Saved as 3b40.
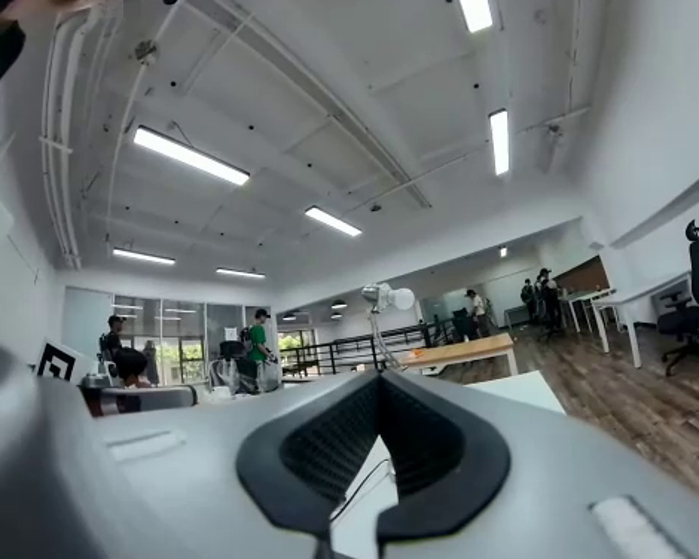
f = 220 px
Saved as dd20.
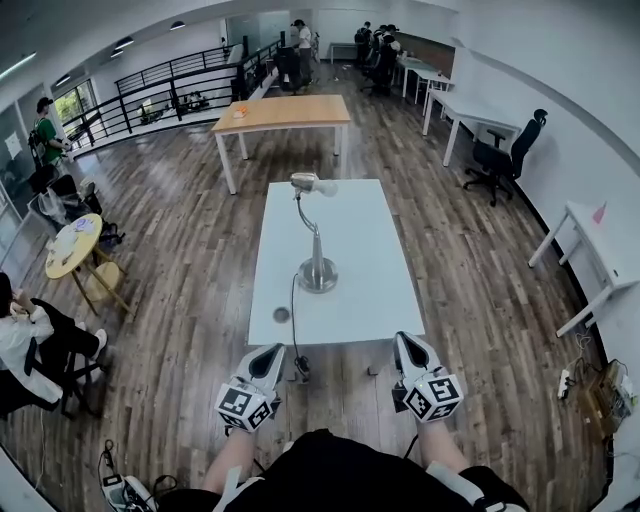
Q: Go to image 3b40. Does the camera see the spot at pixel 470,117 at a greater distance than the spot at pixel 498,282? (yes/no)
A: No
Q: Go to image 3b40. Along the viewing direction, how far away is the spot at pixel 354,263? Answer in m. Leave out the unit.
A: 5.18
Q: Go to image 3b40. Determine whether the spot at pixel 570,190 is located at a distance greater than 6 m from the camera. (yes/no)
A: No
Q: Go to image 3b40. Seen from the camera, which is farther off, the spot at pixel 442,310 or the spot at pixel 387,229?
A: spot at pixel 442,310
